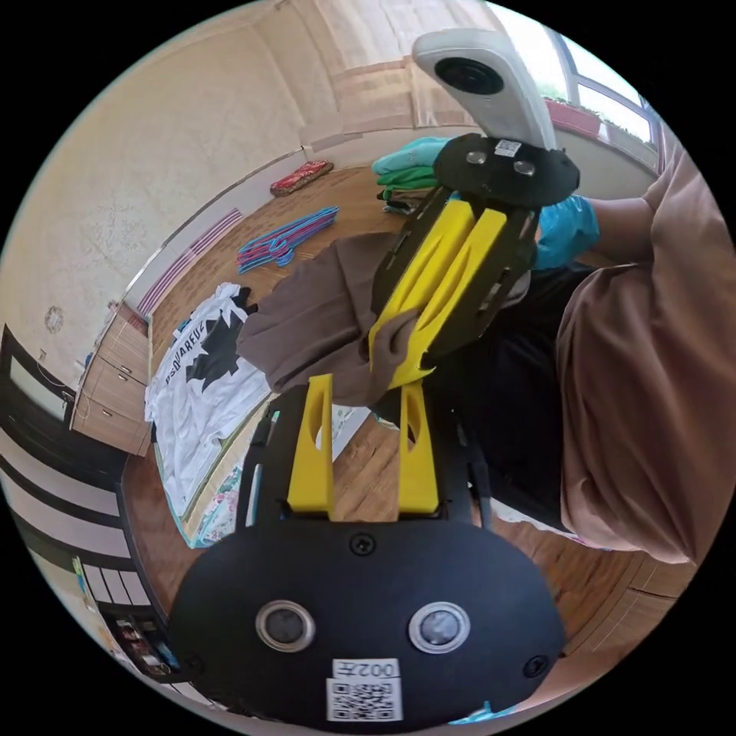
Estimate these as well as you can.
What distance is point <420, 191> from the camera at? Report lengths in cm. Close to 48.3 centimetres.
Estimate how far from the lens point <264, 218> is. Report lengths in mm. I'd estimate 1272 millimetres.
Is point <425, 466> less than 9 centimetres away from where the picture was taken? yes
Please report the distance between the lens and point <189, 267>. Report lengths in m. 1.369 metres from the camera.
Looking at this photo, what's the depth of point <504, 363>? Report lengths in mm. The camera is 243 millimetres from point <504, 363>.
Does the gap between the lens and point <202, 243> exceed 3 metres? no
